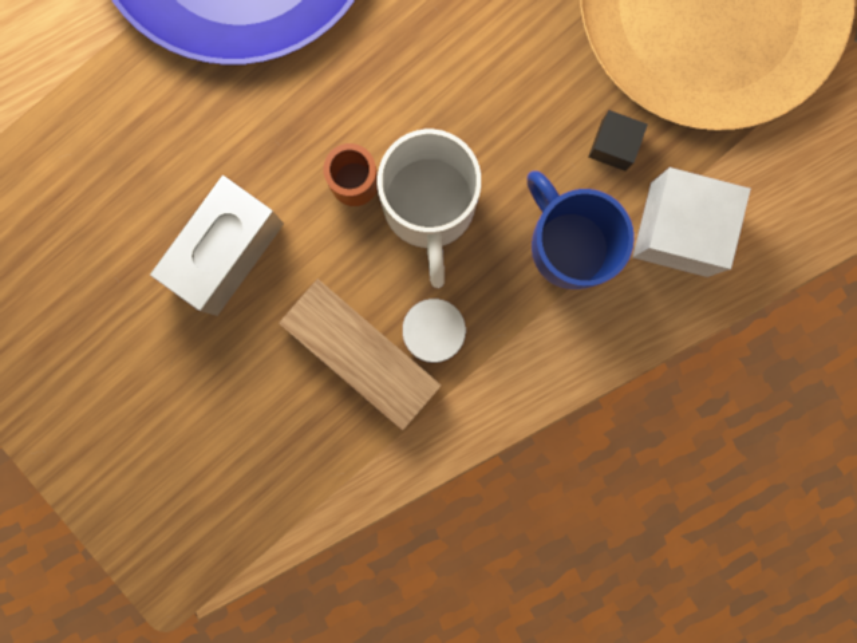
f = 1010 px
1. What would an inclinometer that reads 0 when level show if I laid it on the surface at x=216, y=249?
0°
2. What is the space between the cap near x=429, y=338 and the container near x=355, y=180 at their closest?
92 mm
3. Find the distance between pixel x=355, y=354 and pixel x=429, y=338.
59 mm
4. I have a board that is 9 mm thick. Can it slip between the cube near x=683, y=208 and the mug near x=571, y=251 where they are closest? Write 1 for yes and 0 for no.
1
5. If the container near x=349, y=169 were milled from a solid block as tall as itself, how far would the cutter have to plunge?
49 mm
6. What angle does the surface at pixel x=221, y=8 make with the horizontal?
0°
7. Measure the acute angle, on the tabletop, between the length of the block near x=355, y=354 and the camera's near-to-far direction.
51°
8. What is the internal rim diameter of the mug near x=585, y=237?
64 mm
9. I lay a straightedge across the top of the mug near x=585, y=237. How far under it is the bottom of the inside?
71 mm
